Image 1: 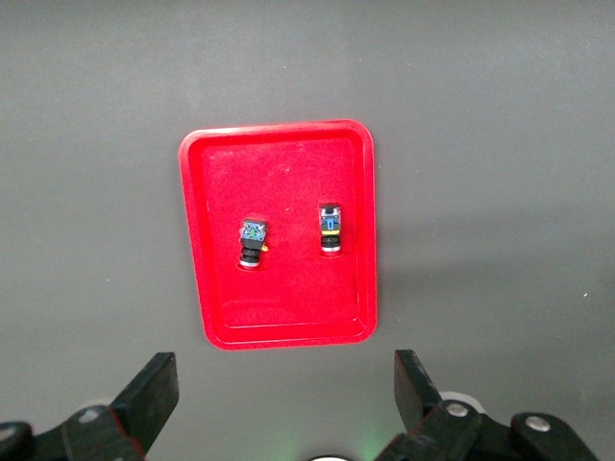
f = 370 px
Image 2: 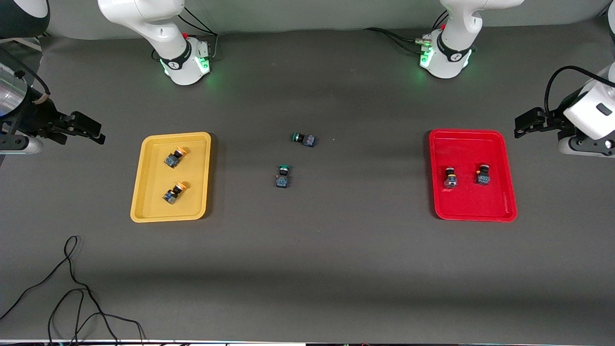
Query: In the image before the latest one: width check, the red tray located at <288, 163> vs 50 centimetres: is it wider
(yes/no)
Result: no
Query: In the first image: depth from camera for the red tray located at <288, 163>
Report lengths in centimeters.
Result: 53.4
